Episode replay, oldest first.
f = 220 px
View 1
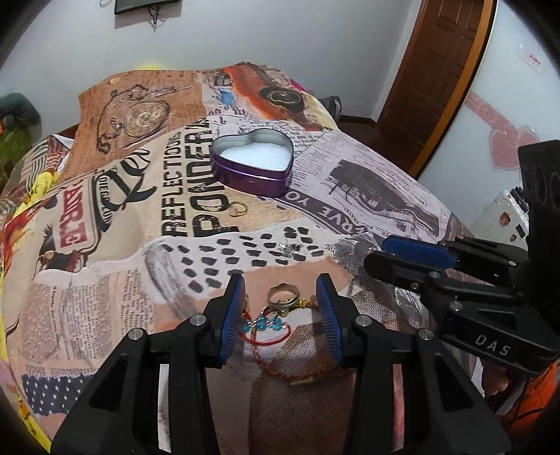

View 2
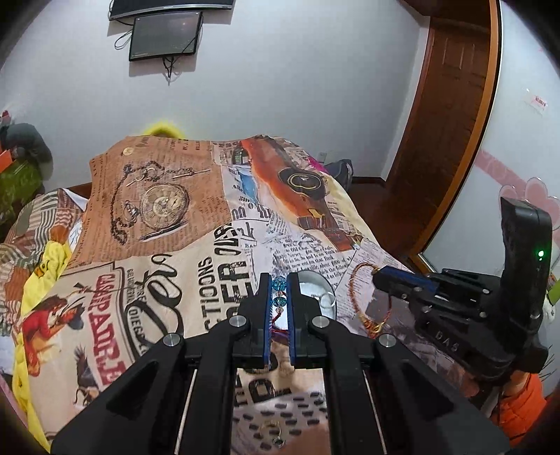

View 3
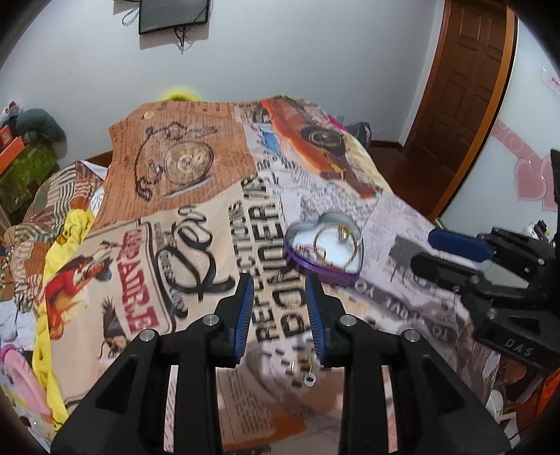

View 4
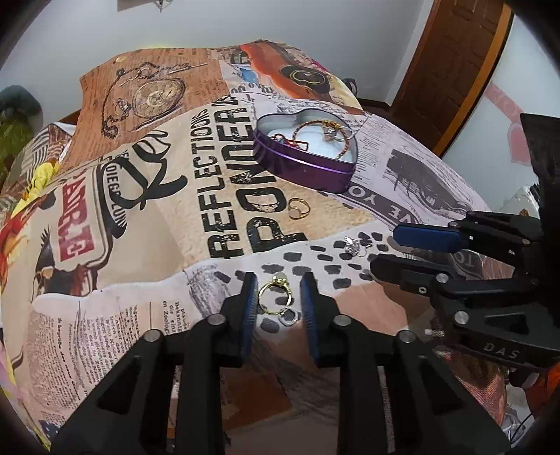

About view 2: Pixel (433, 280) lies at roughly 6.0 inches from the camera.
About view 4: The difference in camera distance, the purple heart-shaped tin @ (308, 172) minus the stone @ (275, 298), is 2.3 inches.
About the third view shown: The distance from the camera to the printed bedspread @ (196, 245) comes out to 11.3 inches.
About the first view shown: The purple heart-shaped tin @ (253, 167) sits 8.2 inches from the camera.
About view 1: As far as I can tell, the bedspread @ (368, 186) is 10.5 inches from the camera.
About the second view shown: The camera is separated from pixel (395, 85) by 56.6 inches.
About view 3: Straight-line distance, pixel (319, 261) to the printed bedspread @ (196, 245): 6.7 inches.
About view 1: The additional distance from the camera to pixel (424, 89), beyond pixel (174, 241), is 43.6 inches.
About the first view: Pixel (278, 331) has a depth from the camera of 4.8 inches.
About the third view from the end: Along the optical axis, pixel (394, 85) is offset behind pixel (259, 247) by 43.6 inches.
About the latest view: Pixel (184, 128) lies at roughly 8.6 inches from the camera.
